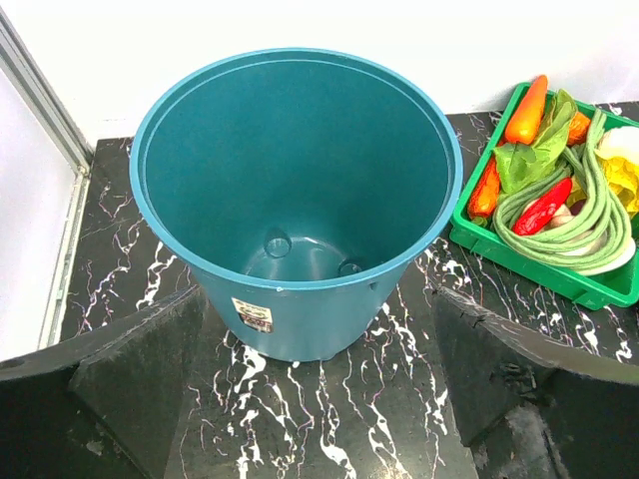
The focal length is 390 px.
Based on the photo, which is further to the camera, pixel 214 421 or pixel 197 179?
pixel 214 421

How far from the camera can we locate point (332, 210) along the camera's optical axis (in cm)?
51.7

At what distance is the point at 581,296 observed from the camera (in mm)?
508

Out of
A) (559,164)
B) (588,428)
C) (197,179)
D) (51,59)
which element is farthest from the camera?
(559,164)

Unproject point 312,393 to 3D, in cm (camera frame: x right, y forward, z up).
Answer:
(-1.1, 45.9, -17.8)

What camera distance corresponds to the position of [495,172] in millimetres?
587

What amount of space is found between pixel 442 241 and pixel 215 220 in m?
0.335

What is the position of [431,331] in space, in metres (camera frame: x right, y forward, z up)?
(0.145, 0.507, -0.116)

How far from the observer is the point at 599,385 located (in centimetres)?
6.3

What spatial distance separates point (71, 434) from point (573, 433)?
0.313 feet

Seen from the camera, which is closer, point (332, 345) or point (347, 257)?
point (332, 345)

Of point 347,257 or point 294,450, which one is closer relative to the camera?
point 294,450

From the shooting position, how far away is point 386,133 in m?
0.374

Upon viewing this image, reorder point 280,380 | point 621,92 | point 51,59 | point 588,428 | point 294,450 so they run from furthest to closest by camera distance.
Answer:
point 621,92 > point 51,59 > point 280,380 > point 294,450 > point 588,428

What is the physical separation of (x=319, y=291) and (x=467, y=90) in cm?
62.2

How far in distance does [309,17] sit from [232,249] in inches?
13.58

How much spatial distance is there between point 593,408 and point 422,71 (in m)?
0.679

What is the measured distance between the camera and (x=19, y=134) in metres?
0.513

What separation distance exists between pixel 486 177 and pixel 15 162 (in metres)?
0.652

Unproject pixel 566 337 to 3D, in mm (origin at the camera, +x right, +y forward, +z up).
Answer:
(325, 510, -125)

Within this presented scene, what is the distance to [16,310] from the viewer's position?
18.47 inches

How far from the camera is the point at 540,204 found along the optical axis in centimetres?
53.9

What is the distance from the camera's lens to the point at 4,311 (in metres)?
0.449
